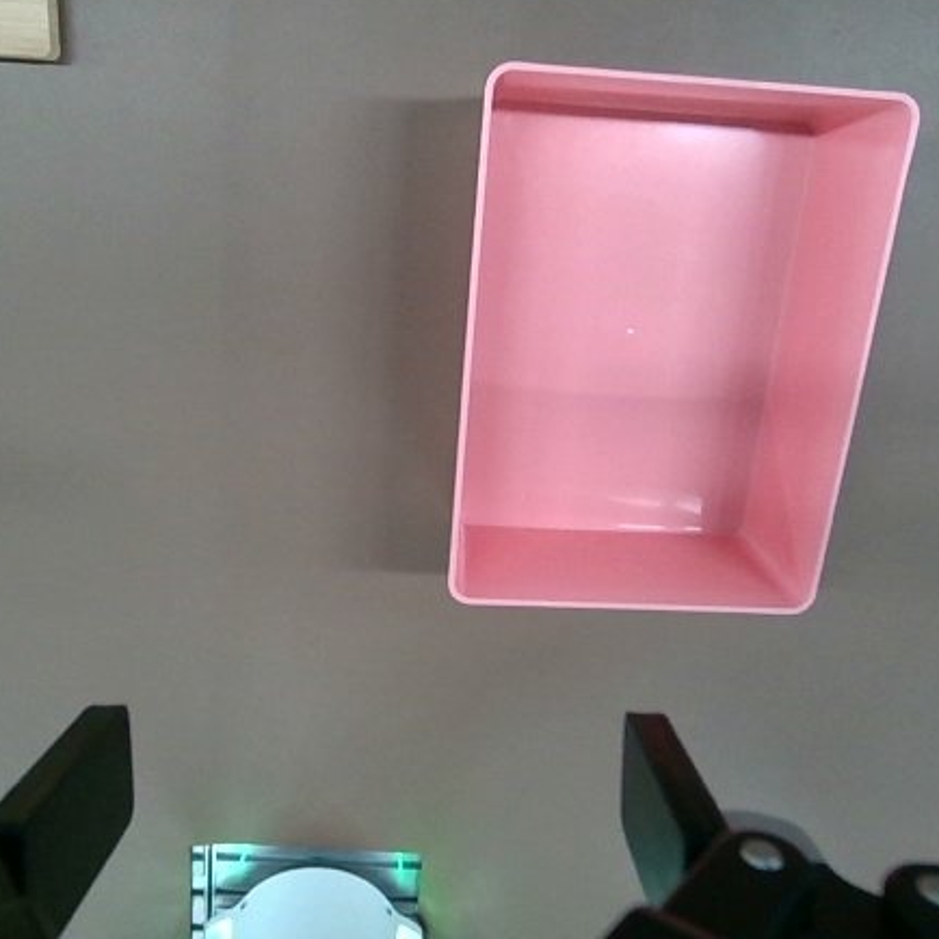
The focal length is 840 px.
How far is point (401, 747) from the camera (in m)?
0.68
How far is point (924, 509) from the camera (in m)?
0.64
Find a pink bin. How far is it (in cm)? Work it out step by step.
Pixel: (682, 234)
Endpoints: (469, 331), (863, 362)
Size in pixels = sqrt((863 - 469)**2 + (362 - 331)**2) = 395 px
Actual size ~ 25.0 cm
Depth = focal length * actual size / size in pixels = 840 * 25.0 / 395 = 53.2 cm
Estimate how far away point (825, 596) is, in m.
0.66
